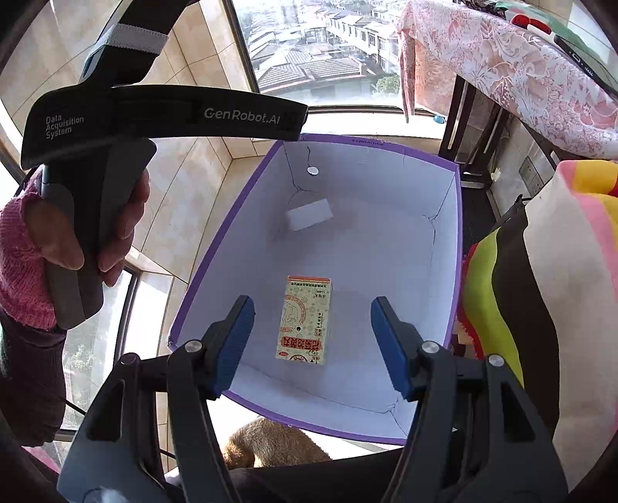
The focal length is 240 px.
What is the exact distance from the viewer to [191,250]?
890mm

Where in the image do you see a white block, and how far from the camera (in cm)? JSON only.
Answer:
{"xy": [309, 214], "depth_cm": 36.0}

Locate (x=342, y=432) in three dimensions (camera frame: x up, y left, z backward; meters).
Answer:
(-0.150, -0.024, -0.140)

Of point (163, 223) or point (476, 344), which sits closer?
point (476, 344)

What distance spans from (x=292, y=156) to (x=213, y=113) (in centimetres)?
26.1

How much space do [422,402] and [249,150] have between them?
3.995ft

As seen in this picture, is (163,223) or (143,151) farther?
(163,223)

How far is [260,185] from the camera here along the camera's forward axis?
288mm

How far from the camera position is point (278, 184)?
13.09 inches

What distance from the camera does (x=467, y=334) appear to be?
0.622 feet

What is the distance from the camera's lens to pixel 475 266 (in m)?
0.200

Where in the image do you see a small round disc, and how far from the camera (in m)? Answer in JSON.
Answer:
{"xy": [313, 170], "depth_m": 0.348}

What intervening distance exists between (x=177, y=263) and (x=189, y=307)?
2.347ft

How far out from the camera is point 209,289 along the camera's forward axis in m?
0.238

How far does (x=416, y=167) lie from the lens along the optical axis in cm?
27.2

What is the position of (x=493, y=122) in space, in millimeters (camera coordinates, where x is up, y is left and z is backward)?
(402, -611, -556)

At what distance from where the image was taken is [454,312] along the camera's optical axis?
0.539 ft

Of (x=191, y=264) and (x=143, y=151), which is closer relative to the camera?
(x=143, y=151)

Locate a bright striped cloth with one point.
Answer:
[560,271]

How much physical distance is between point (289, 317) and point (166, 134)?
218 millimetres
